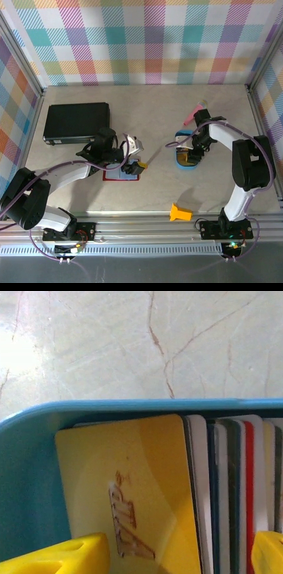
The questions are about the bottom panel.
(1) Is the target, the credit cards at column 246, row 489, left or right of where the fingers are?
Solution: right
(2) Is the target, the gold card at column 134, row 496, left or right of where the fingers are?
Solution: left
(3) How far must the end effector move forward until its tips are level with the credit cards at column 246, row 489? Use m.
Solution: Looks like 0.007 metres.
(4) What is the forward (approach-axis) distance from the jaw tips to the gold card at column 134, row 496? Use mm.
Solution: It's 8 millimetres.
